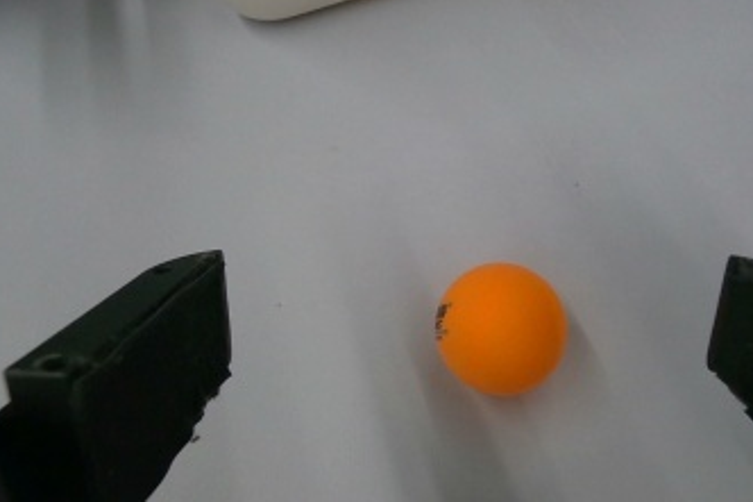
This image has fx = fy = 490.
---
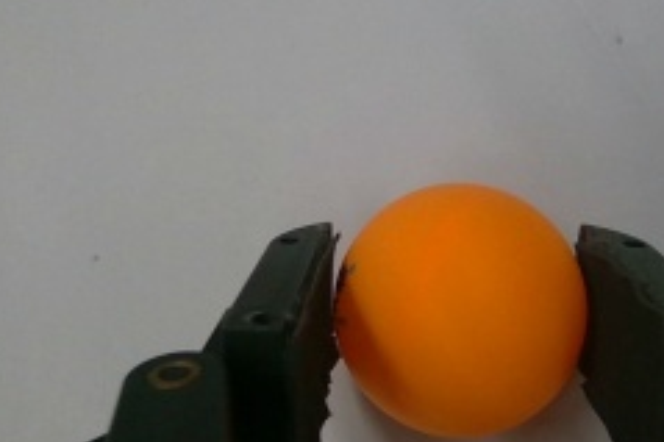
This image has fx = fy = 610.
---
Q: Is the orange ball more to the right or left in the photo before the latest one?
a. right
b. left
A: a. right
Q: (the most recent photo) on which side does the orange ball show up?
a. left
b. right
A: b. right
